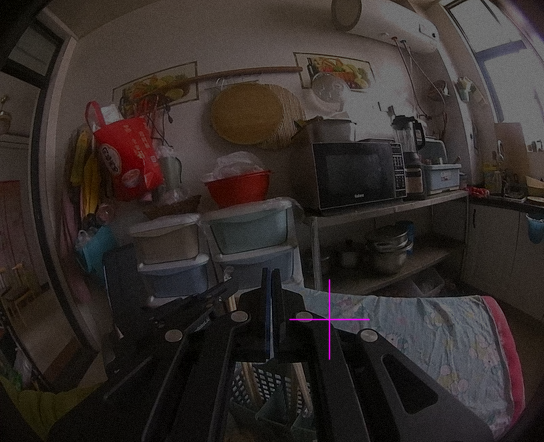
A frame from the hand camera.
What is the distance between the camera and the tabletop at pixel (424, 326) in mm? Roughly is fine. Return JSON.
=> {"estimate_mm": 350}
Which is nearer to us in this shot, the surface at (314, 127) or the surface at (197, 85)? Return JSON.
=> {"estimate": "surface at (314, 127)"}
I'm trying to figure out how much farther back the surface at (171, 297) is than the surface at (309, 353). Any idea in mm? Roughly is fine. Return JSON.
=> {"estimate_mm": 727}
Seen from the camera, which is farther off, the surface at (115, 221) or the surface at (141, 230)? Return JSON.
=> {"estimate": "surface at (115, 221)"}
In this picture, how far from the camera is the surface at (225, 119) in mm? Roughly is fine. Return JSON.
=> {"estimate_mm": 952}
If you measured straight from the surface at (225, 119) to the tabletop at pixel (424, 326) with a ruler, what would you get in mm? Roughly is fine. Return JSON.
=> {"estimate_mm": 1144}
